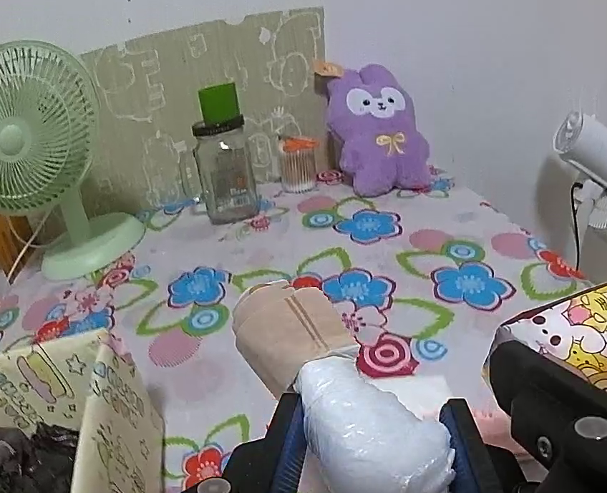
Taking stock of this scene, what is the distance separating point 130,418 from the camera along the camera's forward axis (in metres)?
0.240

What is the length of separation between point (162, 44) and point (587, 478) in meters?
0.717

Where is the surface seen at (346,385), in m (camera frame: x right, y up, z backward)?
(0.011, -0.035, -0.108)

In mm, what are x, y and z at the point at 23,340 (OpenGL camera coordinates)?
(-335, -98, -435)

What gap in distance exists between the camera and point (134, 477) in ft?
0.696

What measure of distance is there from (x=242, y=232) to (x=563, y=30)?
2.409 feet

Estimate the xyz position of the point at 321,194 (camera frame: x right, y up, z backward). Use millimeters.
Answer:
(26, 78, -654)

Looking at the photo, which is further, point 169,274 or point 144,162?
point 144,162

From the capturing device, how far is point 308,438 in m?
0.107

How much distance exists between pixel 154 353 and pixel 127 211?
404mm

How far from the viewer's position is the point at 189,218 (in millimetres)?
652

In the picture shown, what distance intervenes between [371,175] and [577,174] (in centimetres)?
58.0

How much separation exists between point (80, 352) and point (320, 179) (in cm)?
51.7

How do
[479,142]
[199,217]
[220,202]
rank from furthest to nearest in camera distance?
[479,142], [199,217], [220,202]

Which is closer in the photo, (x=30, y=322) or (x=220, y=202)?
(x=30, y=322)

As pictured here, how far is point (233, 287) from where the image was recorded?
463 millimetres

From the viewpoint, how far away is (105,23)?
0.575m

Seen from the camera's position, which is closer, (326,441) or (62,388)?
(326,441)

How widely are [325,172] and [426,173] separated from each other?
0.185m

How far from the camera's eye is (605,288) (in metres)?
0.106

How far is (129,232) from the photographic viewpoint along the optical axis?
2.009ft

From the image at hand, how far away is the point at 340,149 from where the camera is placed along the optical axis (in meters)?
0.684

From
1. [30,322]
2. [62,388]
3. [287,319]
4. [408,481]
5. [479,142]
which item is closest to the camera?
[408,481]
